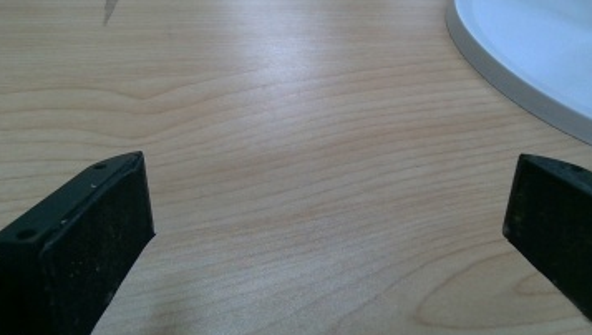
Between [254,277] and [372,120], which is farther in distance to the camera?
[372,120]

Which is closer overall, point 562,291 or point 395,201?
point 562,291

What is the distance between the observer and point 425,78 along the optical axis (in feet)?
0.639

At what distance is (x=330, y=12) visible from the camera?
9.00 inches

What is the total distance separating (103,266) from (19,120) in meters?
0.118

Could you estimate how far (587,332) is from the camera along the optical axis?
4.65 inches

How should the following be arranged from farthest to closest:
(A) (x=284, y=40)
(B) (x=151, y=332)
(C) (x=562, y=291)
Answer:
(A) (x=284, y=40) > (B) (x=151, y=332) > (C) (x=562, y=291)

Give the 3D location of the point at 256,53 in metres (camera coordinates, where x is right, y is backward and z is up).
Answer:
(-0.022, -0.192, 0.061)

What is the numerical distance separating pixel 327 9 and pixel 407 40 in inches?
2.18

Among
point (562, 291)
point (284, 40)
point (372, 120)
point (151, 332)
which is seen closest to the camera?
point (562, 291)

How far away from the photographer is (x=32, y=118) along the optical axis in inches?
5.85

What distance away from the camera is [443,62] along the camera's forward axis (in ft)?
0.677

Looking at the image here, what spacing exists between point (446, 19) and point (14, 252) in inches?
10.13

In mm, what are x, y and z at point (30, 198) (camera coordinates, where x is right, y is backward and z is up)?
(-94, -126, -11)

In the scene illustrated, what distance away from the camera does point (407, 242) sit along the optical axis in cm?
13.1

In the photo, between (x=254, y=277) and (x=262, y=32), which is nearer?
(x=254, y=277)

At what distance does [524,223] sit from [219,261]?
0.289 ft

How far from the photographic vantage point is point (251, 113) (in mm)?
164

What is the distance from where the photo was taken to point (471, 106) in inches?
7.22

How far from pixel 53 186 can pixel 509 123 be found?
203 mm

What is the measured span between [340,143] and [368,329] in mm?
76

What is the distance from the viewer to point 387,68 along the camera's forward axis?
0.644 feet

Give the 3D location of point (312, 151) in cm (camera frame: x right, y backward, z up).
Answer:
(0.7, -15.3, 0.7)
